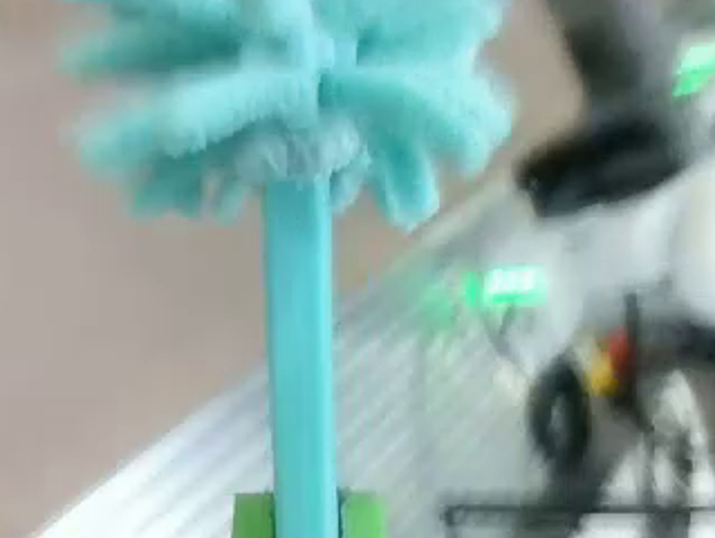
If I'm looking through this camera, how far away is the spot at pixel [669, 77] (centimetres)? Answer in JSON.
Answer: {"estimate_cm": 194.8}
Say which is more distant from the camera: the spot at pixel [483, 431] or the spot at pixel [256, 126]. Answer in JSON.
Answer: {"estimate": "spot at pixel [483, 431]"}
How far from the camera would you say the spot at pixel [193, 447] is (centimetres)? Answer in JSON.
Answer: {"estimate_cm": 77.3}
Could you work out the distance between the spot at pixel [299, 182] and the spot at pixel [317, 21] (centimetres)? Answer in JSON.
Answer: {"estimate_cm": 2.4}
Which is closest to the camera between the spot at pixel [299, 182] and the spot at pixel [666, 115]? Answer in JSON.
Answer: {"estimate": "spot at pixel [299, 182]"}
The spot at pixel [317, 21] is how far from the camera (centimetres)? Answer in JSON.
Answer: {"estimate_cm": 11.2}
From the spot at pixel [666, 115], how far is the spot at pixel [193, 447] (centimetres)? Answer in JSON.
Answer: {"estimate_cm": 164.6}
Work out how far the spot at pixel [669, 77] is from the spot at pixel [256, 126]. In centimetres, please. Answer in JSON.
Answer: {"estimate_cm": 206.1}
